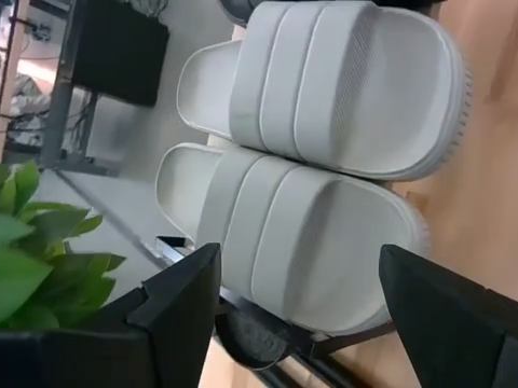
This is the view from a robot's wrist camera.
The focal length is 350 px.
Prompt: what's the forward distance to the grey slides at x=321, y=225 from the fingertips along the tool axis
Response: 3.0in forward.

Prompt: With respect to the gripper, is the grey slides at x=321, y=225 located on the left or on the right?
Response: Right for the grey slides at x=321, y=225.

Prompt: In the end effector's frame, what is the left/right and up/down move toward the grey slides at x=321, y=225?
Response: Move 0.7in right and 0.9in down.

